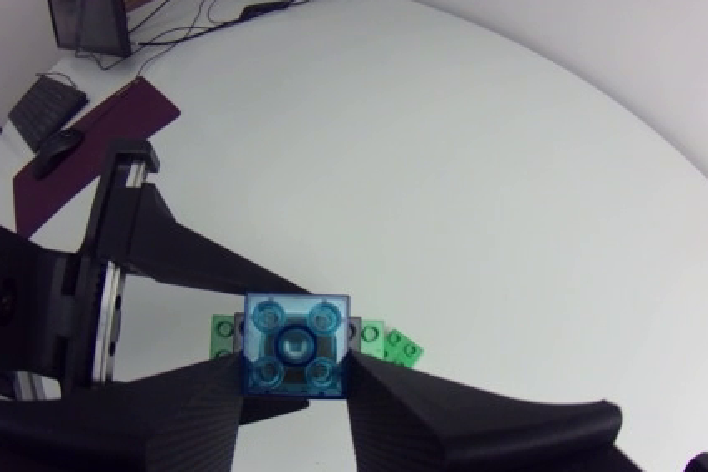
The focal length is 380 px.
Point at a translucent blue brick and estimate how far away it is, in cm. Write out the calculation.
Position in the image: (293, 349)
Edges: (243, 346), (346, 346)
Span in the image = 346 - 243 = 103 px
True span ~ 3.0 cm
Depth = focal length * true span / span in the image = 380 * 3.0 / 103 = 11.1 cm
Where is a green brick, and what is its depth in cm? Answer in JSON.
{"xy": [404, 353], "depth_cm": 28.1}
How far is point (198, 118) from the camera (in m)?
0.533
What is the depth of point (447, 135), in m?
0.412
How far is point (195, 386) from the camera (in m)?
0.067
